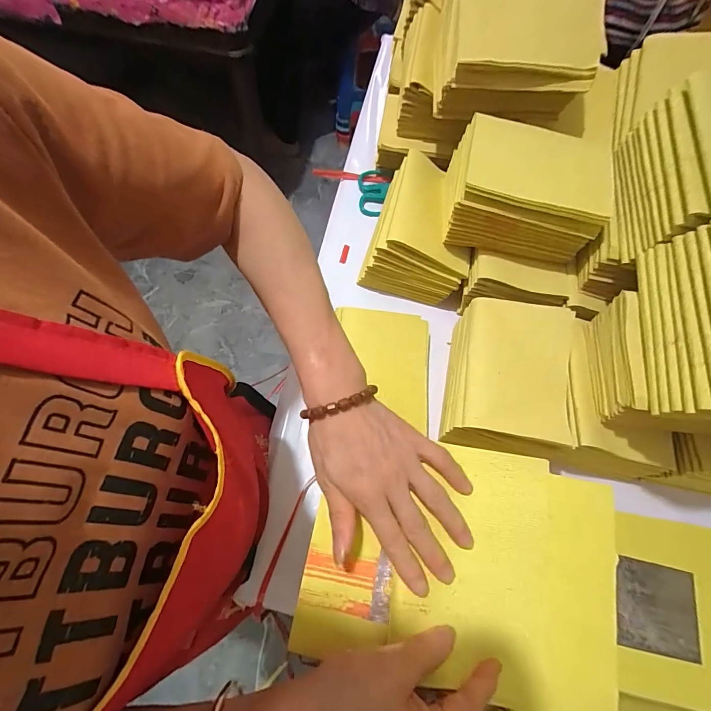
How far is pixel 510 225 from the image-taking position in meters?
0.434

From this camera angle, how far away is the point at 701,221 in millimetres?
327

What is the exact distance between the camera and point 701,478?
1.323 ft

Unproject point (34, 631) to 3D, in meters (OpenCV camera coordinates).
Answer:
(-0.125, 0.108, 0.147)

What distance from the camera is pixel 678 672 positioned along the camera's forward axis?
38.8 cm

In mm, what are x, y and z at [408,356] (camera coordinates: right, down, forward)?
(75, 1, 534)

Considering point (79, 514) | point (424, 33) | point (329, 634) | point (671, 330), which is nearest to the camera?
point (79, 514)

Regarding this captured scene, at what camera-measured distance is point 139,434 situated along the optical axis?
190 millimetres

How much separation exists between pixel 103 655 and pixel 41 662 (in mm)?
28

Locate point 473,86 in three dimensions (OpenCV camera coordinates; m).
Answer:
(0.139, -0.317, 0.445)

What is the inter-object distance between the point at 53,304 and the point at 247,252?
5.68 inches

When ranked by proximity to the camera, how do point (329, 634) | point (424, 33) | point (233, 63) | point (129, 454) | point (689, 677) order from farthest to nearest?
point (233, 63)
point (424, 33)
point (689, 677)
point (329, 634)
point (129, 454)

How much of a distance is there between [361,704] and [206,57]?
153.5cm

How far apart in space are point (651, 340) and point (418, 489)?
264 millimetres

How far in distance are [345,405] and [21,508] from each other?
17.9 centimetres

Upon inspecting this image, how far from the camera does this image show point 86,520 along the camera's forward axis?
16.7cm

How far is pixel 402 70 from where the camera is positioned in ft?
2.108

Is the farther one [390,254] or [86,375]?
[390,254]

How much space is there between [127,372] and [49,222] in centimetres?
8.1

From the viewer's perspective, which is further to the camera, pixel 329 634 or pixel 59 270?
pixel 329 634

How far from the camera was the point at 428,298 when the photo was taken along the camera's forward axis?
0.532 metres

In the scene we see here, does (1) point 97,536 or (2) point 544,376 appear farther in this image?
(2) point 544,376

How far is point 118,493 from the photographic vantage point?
0.591 ft
